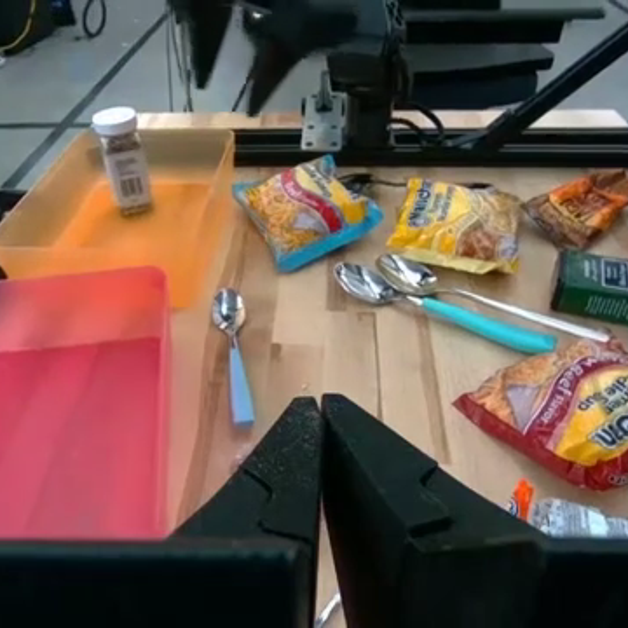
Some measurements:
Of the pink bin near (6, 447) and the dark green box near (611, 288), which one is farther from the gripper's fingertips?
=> the dark green box
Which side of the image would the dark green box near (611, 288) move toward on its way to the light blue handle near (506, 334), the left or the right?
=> left
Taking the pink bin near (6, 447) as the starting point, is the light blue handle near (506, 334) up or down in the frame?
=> up
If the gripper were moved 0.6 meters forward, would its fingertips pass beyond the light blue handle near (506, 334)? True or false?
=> true
